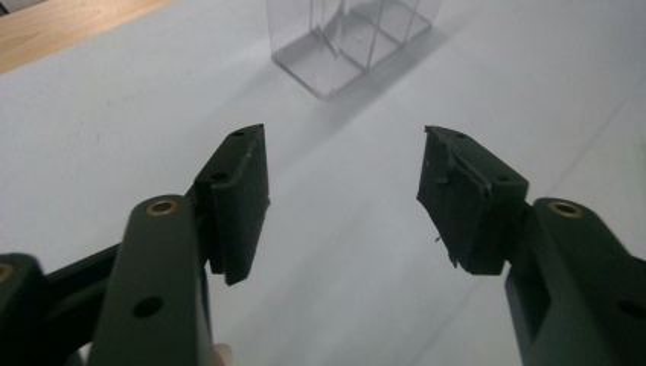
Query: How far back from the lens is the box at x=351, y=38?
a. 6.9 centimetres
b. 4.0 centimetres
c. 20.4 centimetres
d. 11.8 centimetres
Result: c
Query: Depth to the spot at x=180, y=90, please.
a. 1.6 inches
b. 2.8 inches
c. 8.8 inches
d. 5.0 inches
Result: c
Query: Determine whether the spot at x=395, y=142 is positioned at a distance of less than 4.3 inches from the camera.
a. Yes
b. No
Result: b
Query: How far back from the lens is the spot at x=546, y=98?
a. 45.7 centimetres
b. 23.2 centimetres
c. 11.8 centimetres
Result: b
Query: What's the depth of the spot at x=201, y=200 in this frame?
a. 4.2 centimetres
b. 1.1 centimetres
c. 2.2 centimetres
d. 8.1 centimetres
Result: d
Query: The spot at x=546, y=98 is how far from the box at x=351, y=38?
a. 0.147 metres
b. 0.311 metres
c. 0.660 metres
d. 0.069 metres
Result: a
